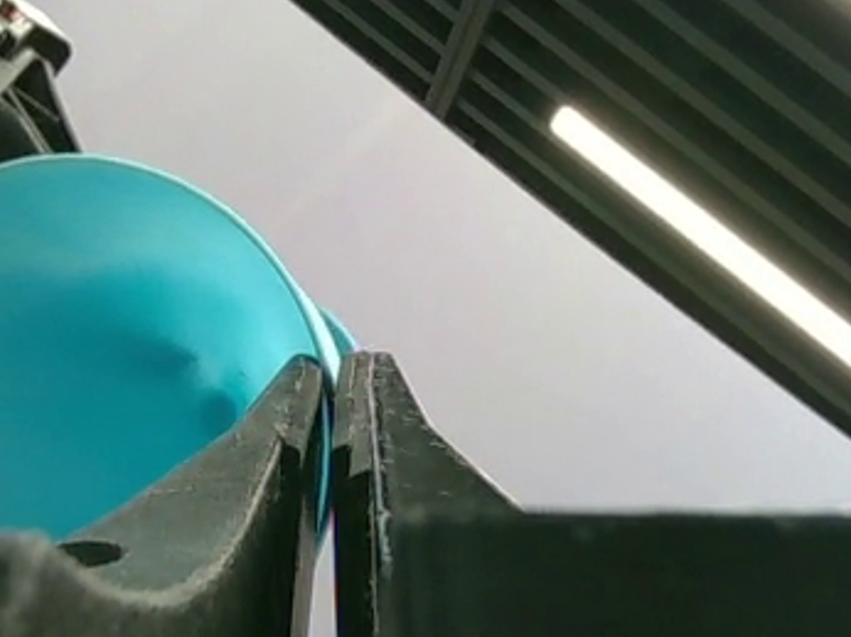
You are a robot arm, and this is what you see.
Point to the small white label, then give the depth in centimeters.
Not in this picture
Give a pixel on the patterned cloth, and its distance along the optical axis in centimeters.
Patterned cloth not visible
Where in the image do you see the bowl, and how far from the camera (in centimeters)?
(43, 350), 16.7 centimeters
